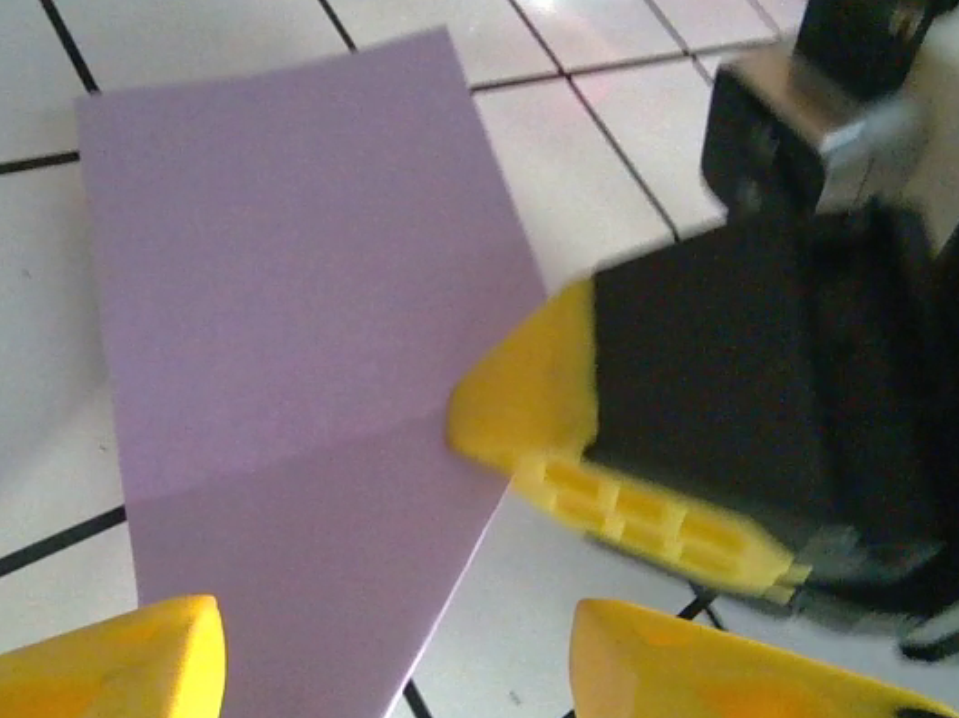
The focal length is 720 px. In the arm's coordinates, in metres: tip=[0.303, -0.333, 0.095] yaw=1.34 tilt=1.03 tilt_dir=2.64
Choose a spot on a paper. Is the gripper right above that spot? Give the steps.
Paper: at (312, 291)
Spot straight below the gripper: (292, 671)
Gap right in the image ≈ -0.002 m
Gap up in the image ≈ 0.080 m
Image right, in the arm's axes = (cos(yaw), sin(yaw)) = (cos(1.34), sin(1.34)) = (0.229, 0.973)
Image up, in the arm's axes = (-sin(yaw), cos(yaw)) = (-0.973, 0.229)
Move = gap right × image right + gap up × image up = -0.002 × (0.229, 0.973) + 0.080 × (-0.973, 0.229) = (-0.078, 0.016) m
New position = tip + move = (0.303, -0.333) + (-0.078, 0.016) = (0.225, -0.317) m
Length of the move = √((-0.078)² + 0.016²) = 0.080 m
Lined up (within 0.02 m)? 0.080 ≥ 0.02, so no
